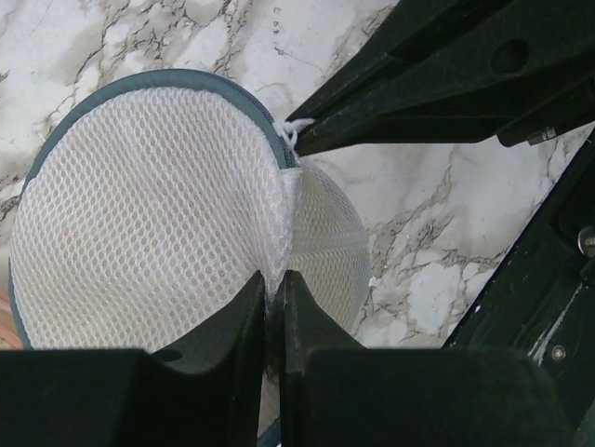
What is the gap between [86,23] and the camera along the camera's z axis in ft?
0.987

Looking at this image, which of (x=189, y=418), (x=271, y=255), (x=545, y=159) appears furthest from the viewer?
(x=545, y=159)

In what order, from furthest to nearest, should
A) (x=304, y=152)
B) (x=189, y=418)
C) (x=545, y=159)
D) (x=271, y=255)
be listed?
(x=545, y=159) → (x=304, y=152) → (x=271, y=255) → (x=189, y=418)

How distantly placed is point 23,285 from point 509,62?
0.680 ft

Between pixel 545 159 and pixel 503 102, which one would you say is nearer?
pixel 503 102

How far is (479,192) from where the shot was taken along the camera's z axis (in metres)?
0.334

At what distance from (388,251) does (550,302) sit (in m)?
0.145

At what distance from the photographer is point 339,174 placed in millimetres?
315

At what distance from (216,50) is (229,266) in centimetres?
22.7

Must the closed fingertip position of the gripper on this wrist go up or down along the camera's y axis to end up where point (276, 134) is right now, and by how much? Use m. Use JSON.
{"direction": "up", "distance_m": 0.050}

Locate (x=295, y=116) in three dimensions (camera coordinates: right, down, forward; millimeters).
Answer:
(-1, -38, 146)

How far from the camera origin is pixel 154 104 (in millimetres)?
158

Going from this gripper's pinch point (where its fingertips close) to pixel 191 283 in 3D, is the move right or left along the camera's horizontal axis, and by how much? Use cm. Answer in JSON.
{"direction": "left", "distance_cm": 3.3}

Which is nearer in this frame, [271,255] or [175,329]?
[271,255]

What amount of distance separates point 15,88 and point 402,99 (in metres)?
0.292

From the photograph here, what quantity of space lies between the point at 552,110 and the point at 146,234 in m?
0.151

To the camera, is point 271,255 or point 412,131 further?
point 412,131

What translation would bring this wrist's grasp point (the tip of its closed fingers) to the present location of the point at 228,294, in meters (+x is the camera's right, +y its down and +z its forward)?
(-0.017, 0.006, 0.000)

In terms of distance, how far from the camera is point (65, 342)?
0.174 metres

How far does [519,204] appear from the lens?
33.8cm

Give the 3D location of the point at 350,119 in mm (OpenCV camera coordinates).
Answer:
(18, -34, 133)

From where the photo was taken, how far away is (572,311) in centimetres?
32.8

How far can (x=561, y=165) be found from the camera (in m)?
0.351

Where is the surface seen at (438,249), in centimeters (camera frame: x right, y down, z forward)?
(11.2, 2.0, 32.0)

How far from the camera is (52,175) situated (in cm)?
17.6

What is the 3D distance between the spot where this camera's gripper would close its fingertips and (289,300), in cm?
4.0

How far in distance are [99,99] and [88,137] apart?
17mm
